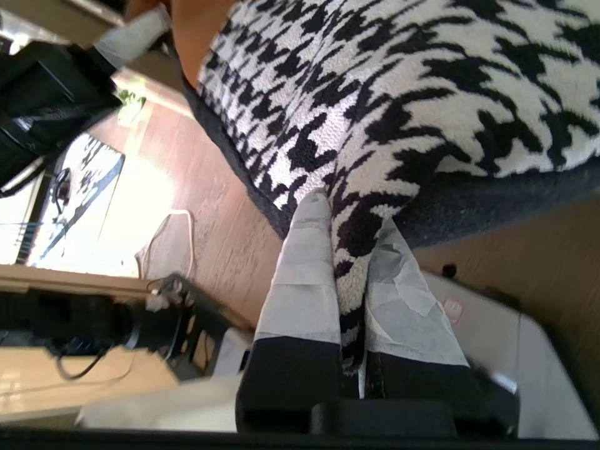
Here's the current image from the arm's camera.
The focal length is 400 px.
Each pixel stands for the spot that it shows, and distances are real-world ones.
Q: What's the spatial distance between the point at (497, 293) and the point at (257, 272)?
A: approx. 0.85 metres
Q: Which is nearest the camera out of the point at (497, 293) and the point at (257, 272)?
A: the point at (497, 293)
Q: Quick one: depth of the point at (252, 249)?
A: approx. 1.51 metres
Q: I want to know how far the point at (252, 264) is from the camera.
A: approx. 1.49 metres
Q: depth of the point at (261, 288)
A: approx. 1.42 metres
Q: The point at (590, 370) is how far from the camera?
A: approx. 0.70 metres
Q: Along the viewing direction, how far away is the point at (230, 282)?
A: approx. 1.57 metres
